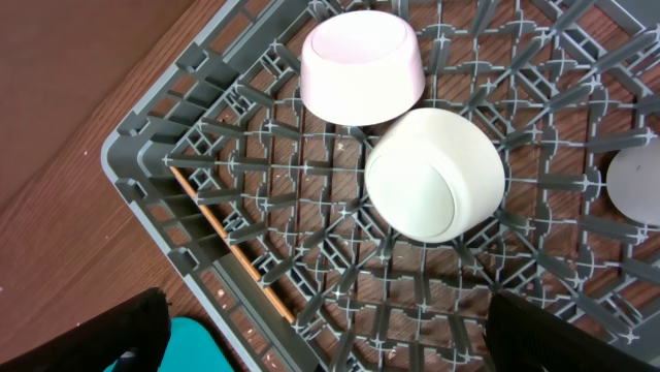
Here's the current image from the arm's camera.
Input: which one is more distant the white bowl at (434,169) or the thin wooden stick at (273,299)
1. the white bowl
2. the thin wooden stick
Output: 2
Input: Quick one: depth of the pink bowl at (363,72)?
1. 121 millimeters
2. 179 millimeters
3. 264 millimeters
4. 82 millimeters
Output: 3
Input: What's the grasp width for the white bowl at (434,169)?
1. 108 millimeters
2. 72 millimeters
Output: 1
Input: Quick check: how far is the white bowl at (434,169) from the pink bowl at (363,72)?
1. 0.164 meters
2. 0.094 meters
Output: 2
